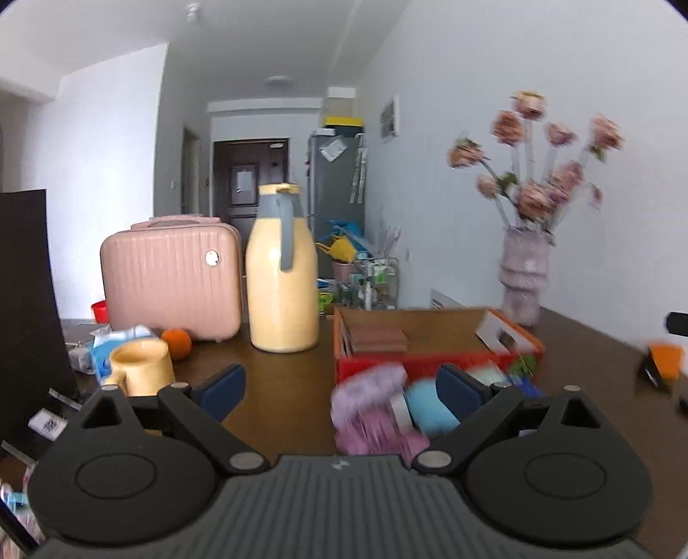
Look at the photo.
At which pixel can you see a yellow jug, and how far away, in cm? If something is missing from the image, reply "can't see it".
column 282, row 275, 55.7 cm

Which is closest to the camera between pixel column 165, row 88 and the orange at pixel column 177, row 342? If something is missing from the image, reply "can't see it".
the orange at pixel column 177, row 342

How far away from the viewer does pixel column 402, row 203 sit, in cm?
216.5 cm

